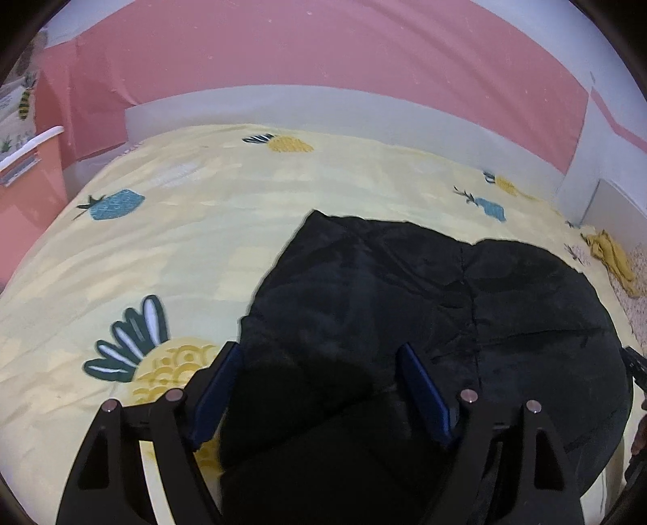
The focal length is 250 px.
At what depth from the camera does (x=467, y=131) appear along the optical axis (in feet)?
1.946

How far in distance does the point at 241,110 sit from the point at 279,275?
2.222 ft

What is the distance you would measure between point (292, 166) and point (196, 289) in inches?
13.75

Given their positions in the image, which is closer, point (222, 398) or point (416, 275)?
point (222, 398)

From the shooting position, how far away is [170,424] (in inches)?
2.00

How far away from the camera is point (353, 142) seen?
620 mm

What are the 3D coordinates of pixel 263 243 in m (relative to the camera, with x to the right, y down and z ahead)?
(-0.070, -0.041, 0.290)

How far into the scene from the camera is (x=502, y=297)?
14.6 cm

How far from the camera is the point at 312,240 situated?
0.160 meters

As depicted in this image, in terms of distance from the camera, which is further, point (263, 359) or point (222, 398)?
point (263, 359)

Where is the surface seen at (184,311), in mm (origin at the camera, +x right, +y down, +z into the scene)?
(-126, 31, 202)

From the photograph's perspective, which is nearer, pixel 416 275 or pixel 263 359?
pixel 263 359

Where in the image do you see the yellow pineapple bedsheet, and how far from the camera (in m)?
(194, 250), 0.260 m

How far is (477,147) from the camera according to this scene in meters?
0.626

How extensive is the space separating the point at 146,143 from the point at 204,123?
186mm

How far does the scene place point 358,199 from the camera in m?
0.418

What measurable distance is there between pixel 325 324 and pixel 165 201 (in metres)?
0.352

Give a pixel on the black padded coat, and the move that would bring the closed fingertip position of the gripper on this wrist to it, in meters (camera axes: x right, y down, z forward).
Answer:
(425, 307), offset (0.061, -0.017, 0.008)
